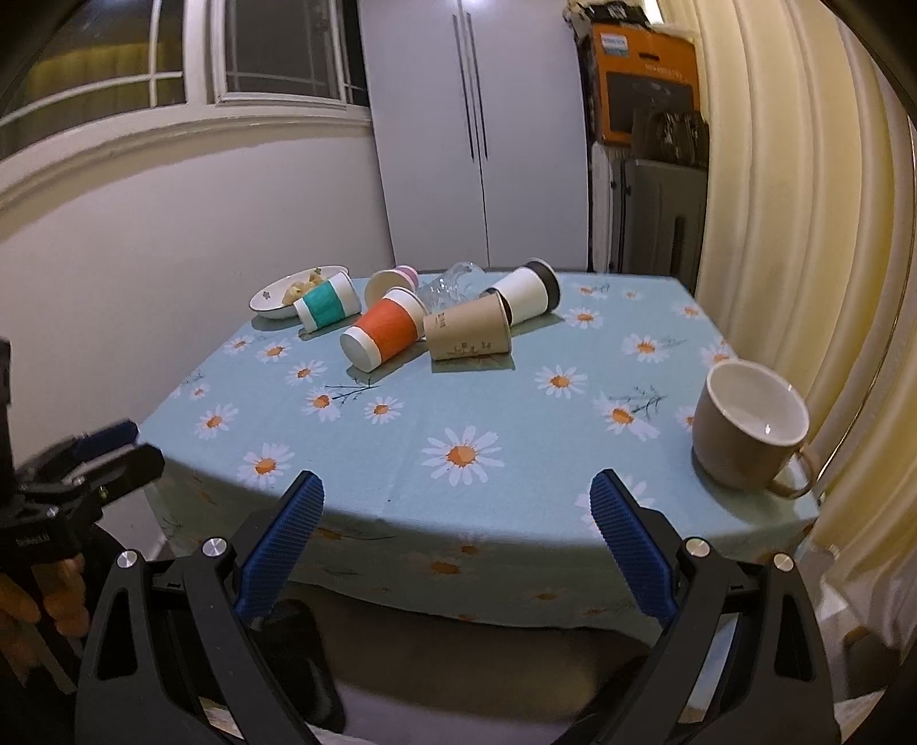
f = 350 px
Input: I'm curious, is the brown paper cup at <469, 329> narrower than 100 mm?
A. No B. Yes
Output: B
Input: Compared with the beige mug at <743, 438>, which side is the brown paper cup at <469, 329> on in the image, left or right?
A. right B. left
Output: B
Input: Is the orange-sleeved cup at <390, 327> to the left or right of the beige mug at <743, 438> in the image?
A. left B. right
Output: A
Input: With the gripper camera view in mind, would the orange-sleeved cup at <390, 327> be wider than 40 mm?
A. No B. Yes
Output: B
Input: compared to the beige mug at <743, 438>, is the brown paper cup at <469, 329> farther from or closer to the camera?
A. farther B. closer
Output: A
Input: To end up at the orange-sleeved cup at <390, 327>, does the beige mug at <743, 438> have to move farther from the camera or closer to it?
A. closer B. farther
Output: B
